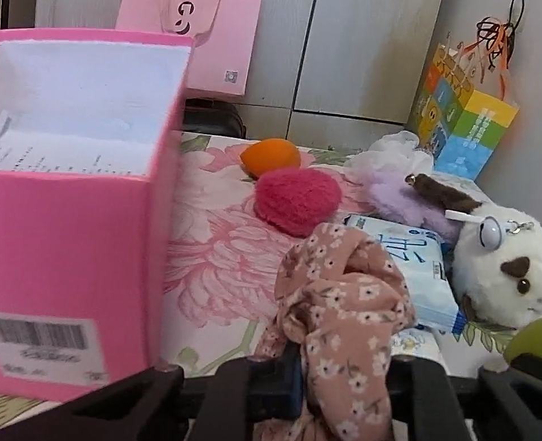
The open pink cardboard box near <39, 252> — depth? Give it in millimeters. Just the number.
113
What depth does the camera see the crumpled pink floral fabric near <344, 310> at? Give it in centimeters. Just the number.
11.5
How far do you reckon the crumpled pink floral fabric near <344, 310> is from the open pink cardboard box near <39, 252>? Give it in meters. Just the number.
0.092
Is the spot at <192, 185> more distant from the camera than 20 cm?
yes
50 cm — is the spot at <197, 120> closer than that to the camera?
no
